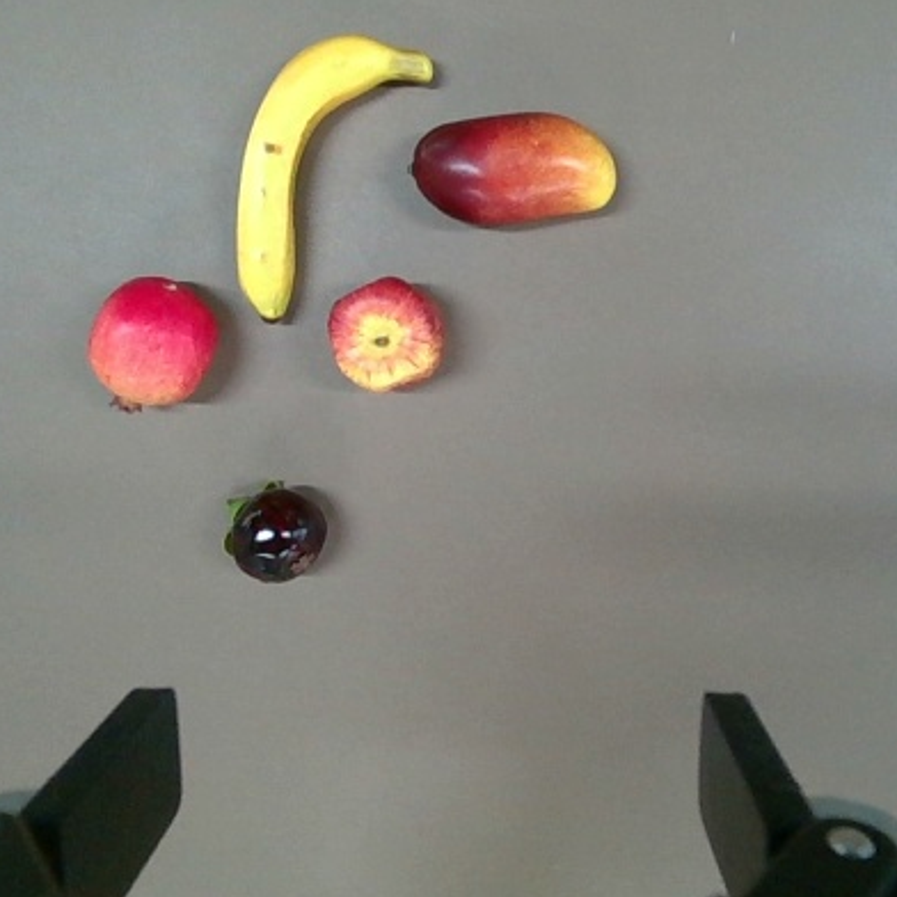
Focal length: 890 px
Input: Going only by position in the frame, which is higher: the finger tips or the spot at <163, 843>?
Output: In the frame, the finger tips appear higher than the spot at <163, 843>.
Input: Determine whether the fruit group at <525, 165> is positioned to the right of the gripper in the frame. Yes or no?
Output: yes
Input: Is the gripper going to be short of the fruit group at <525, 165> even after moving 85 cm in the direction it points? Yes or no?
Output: no
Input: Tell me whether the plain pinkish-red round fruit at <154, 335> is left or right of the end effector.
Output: Left, that's it.
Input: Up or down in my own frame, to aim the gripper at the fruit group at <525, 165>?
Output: In the gripper's own frame, the vertical direction toward the fruit group at <525, 165> is up.
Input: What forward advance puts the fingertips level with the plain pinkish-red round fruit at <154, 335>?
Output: Around 37.0 cm to go.
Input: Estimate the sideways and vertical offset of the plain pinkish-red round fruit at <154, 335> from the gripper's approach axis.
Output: Move 19.3 cm to the left and 7.1 cm up.
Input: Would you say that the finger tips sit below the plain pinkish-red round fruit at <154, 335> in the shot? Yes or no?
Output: Yes.
